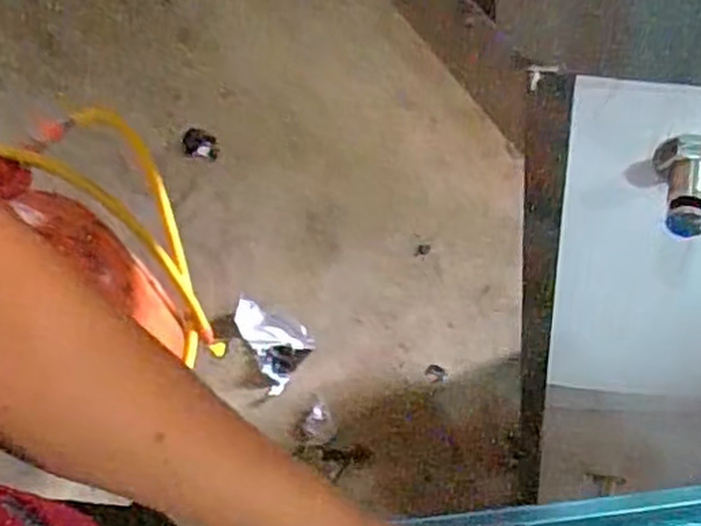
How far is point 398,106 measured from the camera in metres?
1.830

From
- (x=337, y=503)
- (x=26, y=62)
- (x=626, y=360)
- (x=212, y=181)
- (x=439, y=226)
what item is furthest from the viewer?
(x=26, y=62)

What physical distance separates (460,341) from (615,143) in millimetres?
1157

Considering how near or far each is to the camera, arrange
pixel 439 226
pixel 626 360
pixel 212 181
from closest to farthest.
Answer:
pixel 626 360
pixel 439 226
pixel 212 181

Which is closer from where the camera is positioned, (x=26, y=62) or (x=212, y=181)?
(x=212, y=181)

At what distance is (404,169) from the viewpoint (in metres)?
1.794

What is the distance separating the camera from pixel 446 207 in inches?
67.57

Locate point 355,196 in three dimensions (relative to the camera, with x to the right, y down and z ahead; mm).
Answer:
(18, -145, 1808)

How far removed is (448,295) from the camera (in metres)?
1.560

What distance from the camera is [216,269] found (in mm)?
1746

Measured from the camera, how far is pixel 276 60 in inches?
78.48

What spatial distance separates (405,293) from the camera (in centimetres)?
159.0

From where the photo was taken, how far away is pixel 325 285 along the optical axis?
1.654 metres

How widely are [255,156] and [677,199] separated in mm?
1667

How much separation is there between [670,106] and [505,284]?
48.71 inches

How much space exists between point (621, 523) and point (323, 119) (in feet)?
4.937

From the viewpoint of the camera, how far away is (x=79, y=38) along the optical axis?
2.169 metres

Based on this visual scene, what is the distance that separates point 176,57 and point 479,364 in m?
1.133

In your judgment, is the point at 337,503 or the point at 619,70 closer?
the point at 619,70

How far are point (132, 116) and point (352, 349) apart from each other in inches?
34.33

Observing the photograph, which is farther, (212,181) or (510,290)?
(212,181)

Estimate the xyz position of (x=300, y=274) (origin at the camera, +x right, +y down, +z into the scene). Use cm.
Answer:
(-9.8, 2.8, 168.7)

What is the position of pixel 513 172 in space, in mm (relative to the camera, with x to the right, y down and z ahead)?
(358, -197, 1695)
